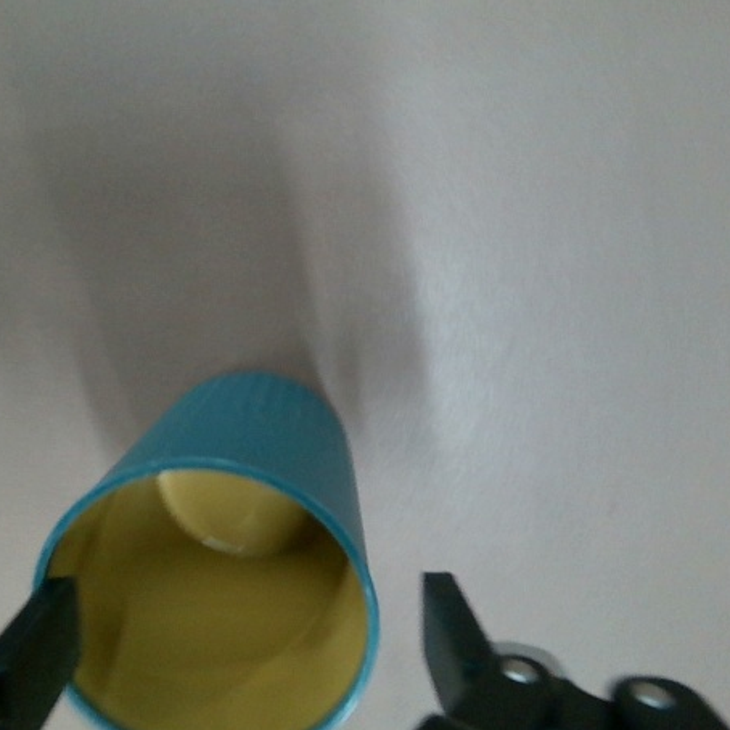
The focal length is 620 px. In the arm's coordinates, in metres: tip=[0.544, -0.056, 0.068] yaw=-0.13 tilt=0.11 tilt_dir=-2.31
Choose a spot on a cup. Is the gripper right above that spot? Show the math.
Cup: at (214, 553)
Going straight down, the gripper lands at: (270, 496)
Gap right in the image ≈ -0.019 m
Gap up in the image ≈ -0.019 m
Image right, in the arm's axes = (cos(yaw), sin(yaw)) = (cos(-0.13), sin(-0.13)) = (0.992, -0.130)
Image up, in the arm's axes = (-sin(yaw), cos(yaw)) = (0.130, 0.992)
Move = gap right * image right + gap up * image up = -0.019 * (0.992, -0.130) + (-0.019) * (0.130, 0.992) = (-0.021, -0.016) m
Goal = tip + move = (0.544, -0.056) + (-0.021, -0.016) = (0.523, -0.072) m
Distance to move = sqrt((-0.021)^2 + (-0.016)^2) = 0.026 m
Lined up (within 0.02 m)? 0.026 >= 0.02, so no
